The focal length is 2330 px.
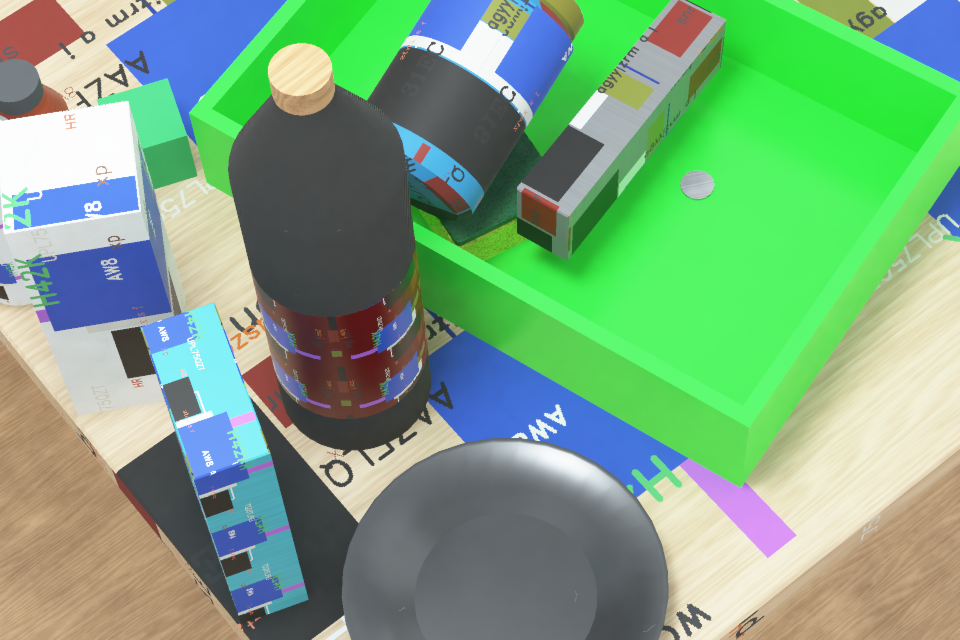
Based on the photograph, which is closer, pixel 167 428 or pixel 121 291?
pixel 121 291

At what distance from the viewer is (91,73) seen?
1.475 m

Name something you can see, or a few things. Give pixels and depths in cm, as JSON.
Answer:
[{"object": "coin", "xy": [697, 185], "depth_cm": 141.0}]

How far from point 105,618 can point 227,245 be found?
978 millimetres

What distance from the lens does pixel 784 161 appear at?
4.654ft

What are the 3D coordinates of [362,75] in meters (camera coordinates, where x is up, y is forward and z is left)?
(0.153, 1.462, 0.074)

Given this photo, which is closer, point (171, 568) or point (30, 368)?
point (30, 368)

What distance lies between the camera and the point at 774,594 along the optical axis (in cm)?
128.4

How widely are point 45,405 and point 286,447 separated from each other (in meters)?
1.133

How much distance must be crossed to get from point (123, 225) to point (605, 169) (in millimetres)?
289

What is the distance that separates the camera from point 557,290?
138.0cm

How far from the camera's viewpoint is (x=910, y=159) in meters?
1.416

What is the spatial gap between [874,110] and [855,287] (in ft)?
0.477

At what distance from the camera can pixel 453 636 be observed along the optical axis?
127.3cm

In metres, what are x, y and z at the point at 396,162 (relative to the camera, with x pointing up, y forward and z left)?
(0.077, 1.146, 0.041)

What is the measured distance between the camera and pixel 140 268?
122.8 cm

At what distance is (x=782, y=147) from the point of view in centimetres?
142.4
